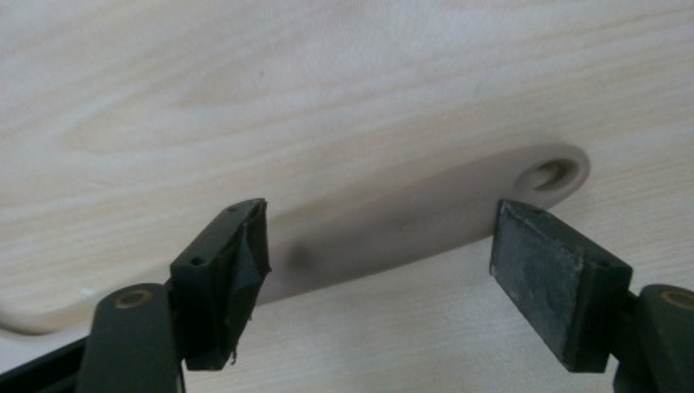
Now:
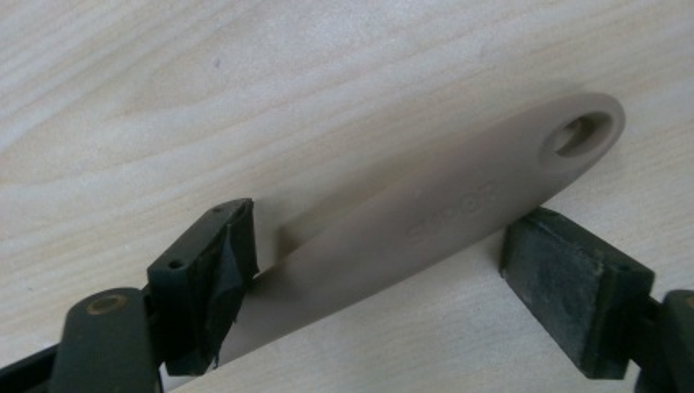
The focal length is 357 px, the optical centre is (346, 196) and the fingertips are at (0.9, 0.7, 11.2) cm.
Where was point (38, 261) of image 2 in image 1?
[90, 218]
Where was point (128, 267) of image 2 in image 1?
[163, 232]
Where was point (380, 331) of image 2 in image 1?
[367, 313]
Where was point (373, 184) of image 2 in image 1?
[377, 186]
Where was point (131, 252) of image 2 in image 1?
[168, 220]
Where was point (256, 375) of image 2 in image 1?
[256, 340]
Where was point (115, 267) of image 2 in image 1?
[153, 231]
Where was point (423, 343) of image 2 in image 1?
[403, 328]
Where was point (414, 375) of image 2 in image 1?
[392, 357]
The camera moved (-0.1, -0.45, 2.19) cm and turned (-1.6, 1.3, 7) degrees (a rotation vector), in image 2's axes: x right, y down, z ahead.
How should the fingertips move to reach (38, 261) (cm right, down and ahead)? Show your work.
Same point in image 1: (90, 218)
Lens distortion: small
Without the rotation = (90, 218) rotated by (1.6, -1.3, -7) degrees = (82, 240)
Parallax in x = 82 - 38 = 44 px
Pixels from centre = 82 - 346 = -264 px
Depth = (focal length * move right - pixels from centre * move ahead) / parallax = (357 * (-0.1) - (-264) * 2.19) / 44 = (-35.7 - (-578.16)) / 44 = 542.46 / 44 = 12.3 cm
Right of the camera = (x - centre x) * depth / focal length = (38 - 346) * 12.3 / 357 = -10.6 cm
Down from the camera = (y - centre y) * depth / focal length = (261 - 196) * 12.3 / 357 = 2.2 cm
Offset = (right, down, depth) - fingertips = (-10.6, 2.2, 12.3) - (0.9, 0.7, 11.2) = (-11.5, 1.5, 1.1) cm
Between the fingers? no
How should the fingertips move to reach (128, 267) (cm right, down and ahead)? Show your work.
Same point in image 1: (163, 232)
Lens distortion: small
Without the rotation = (163, 232) rotated by (1.6, -1.3, -7) degrees = (159, 245)
Parallax in x = 159 - 128 = 31 px
Pixels from centre = 159 - 346 = -187 px
Depth = (focal length * move right - pixels from centre * move ahead) / parallax = (357 * (-0.1) - (-187) * 2.19) / 31 = (-35.7 - (-409.53)) / 31 = 373.83 / 31 = 12.1 cm
Right of the camera = (x - centre x) * depth / focal length = (128 - 346) * 12.1 / 357 = -7.4 cm
Down from the camera = (y - centre y) * depth / focal length = (267 - 196) * 12.1 / 357 = 2.4 cm
Offset = (right, down, depth) - fingertips = (-7.4, 2.4, 12.1) - (0.9, 0.7, 11.2) = (-8.3, 1.7, 0.9) cm
Between the fingers? no
